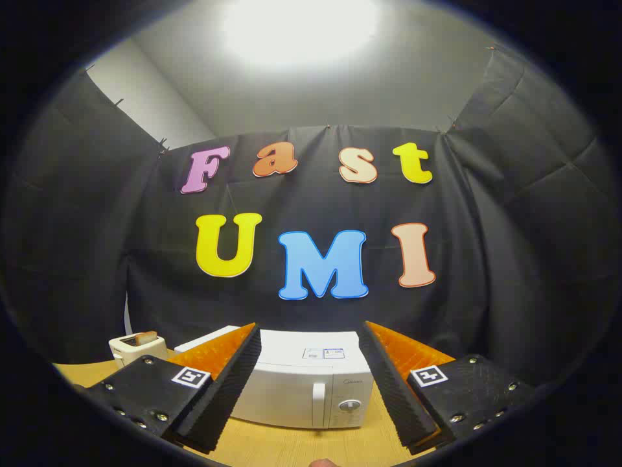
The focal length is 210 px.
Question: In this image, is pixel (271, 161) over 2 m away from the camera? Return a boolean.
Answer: False

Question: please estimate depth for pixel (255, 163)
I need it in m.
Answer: 1.039

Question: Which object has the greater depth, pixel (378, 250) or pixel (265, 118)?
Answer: pixel (265, 118)

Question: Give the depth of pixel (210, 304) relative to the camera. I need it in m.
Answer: 0.773

